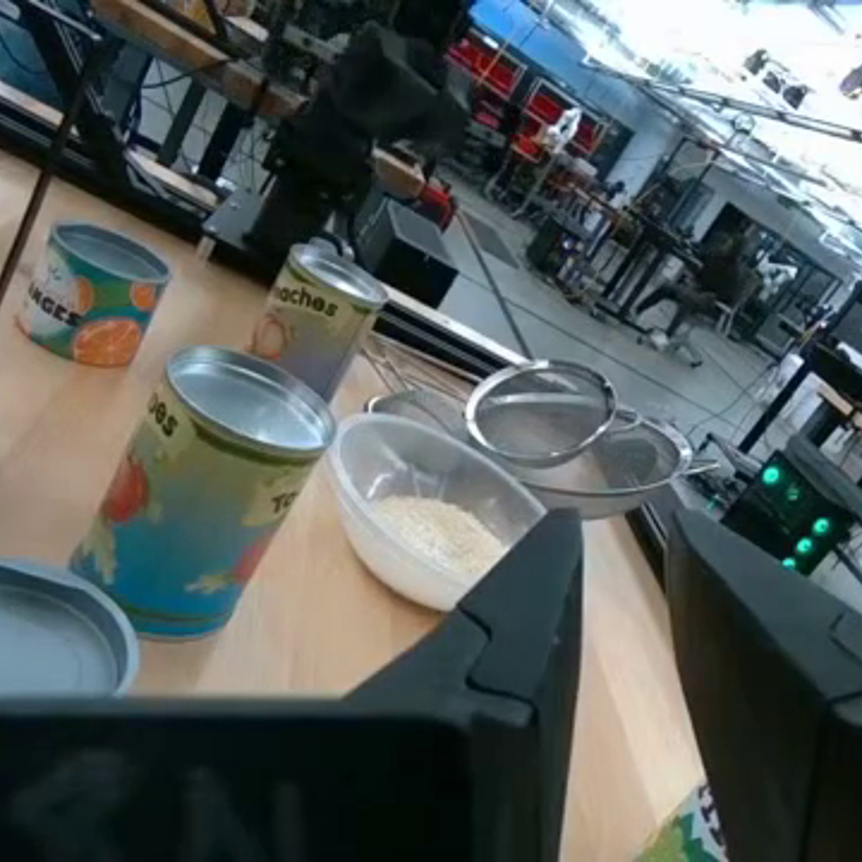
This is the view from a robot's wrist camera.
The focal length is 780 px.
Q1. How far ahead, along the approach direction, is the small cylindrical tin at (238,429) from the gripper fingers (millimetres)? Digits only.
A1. 151

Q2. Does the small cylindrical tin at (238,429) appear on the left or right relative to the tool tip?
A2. left

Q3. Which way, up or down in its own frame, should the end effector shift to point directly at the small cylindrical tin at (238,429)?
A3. down

